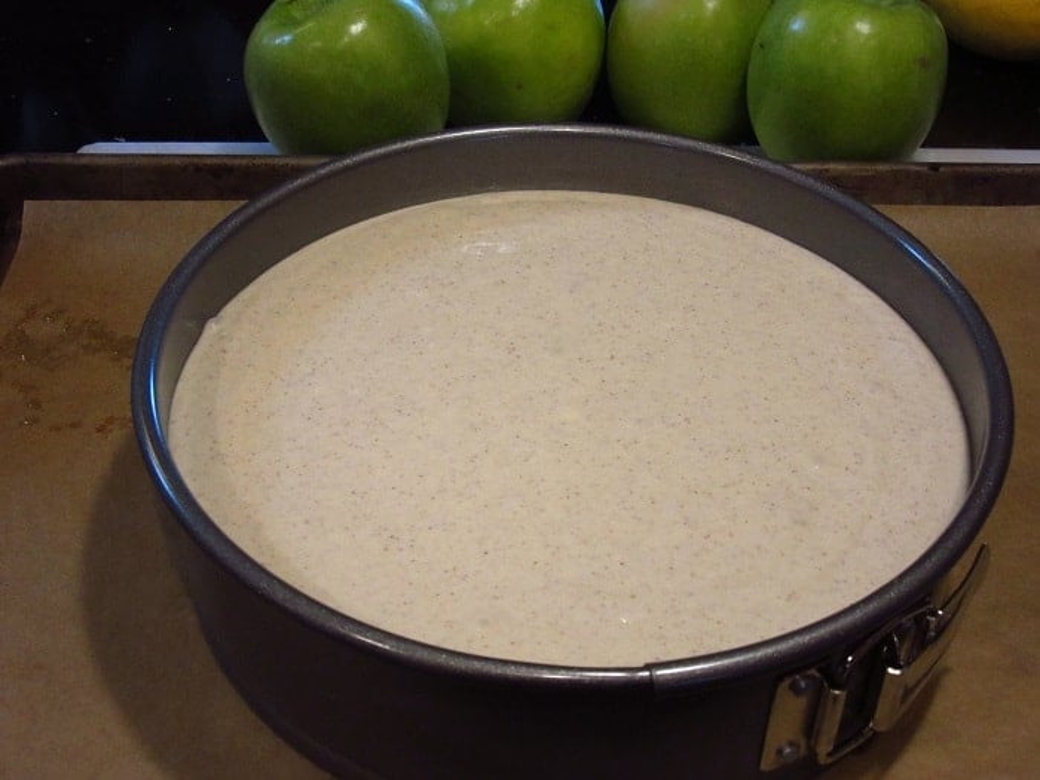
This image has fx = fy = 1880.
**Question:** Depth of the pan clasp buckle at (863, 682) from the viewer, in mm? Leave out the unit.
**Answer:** 458

